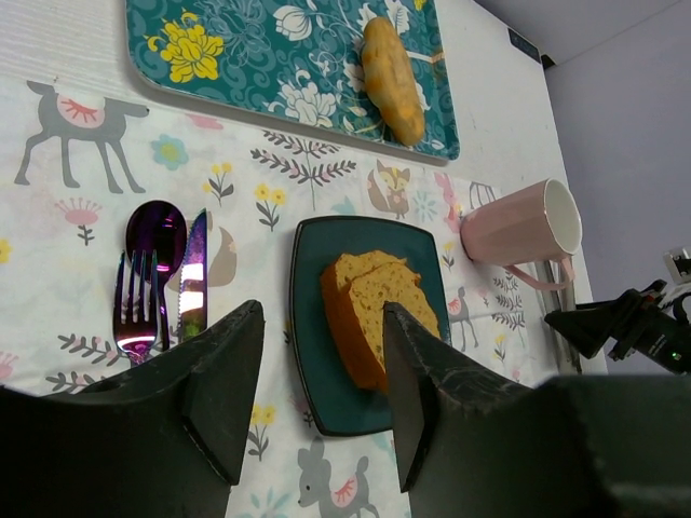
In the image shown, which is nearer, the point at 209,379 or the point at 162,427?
the point at 162,427

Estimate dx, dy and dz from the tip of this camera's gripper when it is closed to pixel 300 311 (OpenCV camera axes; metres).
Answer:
(-0.023, 0.021, 0.179)

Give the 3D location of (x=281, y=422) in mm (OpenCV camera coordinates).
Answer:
(-42, 120, 319)

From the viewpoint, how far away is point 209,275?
1.012 ft

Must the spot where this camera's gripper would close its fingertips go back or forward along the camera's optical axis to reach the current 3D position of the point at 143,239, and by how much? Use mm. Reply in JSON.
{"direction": "forward", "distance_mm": 120}

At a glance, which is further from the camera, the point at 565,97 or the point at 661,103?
the point at 565,97

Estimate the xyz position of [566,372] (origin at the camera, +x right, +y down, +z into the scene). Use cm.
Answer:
(33.1, 15.9, 60.7)

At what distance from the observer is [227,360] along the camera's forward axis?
10.0cm

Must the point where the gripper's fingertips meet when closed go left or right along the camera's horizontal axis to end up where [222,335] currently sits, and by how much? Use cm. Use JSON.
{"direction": "left", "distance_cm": 2.4}

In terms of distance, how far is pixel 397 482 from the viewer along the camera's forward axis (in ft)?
1.233

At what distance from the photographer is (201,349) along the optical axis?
3.83 inches

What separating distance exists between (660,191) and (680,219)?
2.20 inches

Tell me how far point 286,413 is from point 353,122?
285mm

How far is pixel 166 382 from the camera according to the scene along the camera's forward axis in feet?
0.251

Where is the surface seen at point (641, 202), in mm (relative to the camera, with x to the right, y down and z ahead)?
(520, -104, 716)

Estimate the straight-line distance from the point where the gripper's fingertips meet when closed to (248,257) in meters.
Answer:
0.193

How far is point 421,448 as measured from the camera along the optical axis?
82 mm

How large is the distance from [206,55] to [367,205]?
19.3cm

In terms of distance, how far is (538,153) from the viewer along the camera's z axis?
0.699 meters

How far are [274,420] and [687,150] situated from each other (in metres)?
0.761

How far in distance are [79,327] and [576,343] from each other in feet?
1.823

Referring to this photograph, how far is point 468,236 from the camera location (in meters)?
0.496

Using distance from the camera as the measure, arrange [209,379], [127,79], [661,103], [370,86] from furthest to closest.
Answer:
1. [661,103]
2. [370,86]
3. [127,79]
4. [209,379]

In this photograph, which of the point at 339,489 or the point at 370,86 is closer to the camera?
the point at 339,489

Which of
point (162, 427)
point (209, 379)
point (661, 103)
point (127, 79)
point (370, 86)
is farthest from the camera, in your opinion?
point (661, 103)

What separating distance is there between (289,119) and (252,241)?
118 millimetres

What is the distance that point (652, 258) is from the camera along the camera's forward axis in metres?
0.700
